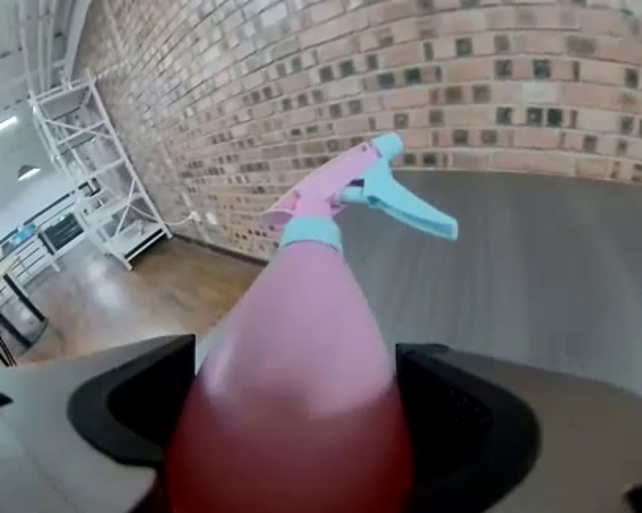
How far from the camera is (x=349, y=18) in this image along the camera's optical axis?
0.47m

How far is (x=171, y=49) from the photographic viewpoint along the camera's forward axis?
77.4 cm

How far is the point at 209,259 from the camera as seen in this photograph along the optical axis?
1.90 meters

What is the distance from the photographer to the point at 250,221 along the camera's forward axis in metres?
1.39

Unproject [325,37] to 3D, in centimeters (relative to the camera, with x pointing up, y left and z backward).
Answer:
(65.7, -3.4, -54.0)

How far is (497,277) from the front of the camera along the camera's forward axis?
309 millimetres

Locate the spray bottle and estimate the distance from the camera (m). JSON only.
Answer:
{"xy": [300, 349], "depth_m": 0.067}

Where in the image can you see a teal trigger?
(410, 207)

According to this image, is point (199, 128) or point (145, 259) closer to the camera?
point (199, 128)

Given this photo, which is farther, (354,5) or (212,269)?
(212,269)

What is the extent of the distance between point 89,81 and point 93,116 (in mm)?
522

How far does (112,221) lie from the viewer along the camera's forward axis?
217.4cm

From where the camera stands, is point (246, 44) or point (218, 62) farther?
point (218, 62)

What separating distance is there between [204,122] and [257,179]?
43.5cm

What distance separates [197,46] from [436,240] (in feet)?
3.94

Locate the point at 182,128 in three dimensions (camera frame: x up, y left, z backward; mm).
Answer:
(755, 825, -1137)

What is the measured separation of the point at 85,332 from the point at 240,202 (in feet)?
5.87

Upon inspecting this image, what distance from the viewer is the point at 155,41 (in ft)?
2.52

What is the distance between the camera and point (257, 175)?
1096 mm
